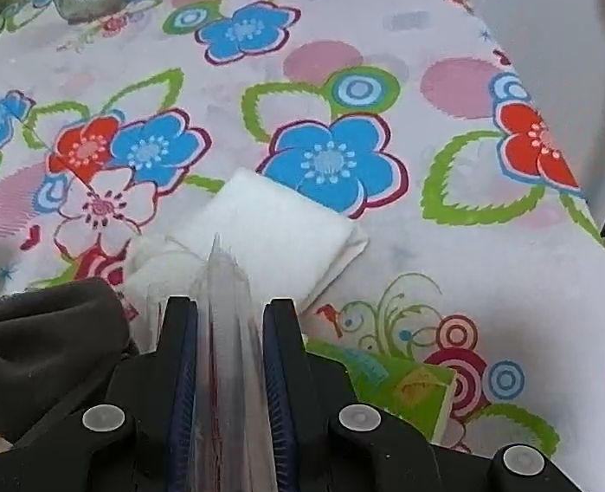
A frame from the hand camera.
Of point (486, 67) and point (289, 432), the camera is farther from point (486, 67).
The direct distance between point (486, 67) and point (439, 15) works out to 3 inches.
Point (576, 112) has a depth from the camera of 30 inches.
